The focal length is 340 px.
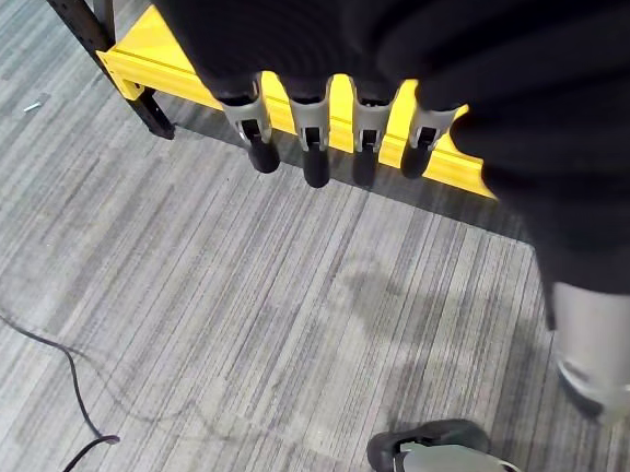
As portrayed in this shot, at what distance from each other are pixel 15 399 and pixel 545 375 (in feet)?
3.040

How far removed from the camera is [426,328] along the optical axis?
59.4 centimetres

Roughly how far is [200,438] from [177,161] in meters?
0.555

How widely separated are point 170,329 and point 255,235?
23.5 centimetres

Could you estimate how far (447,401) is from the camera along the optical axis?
0.544 m

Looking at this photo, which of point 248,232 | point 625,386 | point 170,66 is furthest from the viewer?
point 248,232

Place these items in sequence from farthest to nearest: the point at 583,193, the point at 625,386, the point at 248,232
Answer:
the point at 248,232 → the point at 625,386 → the point at 583,193

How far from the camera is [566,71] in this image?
0.071 m

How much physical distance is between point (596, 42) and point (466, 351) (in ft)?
1.964

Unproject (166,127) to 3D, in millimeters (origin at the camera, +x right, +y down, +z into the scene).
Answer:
(-320, -235, 782)

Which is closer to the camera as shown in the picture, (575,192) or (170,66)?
(575,192)

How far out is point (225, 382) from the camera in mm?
596

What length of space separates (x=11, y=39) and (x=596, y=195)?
133.8cm

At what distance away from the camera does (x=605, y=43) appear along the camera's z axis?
0.211 ft

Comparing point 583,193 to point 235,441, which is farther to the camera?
point 235,441

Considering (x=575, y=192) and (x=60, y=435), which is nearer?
(x=575, y=192)

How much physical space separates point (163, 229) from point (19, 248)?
30.0 centimetres

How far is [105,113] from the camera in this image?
84.4 centimetres

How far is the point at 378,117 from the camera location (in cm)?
15.9

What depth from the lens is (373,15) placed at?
0.066 metres

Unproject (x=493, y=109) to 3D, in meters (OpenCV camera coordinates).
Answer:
(0.046, -0.032, 0.087)

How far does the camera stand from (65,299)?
683mm

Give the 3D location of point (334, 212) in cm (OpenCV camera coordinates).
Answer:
(3.9, -4.7, 69.5)
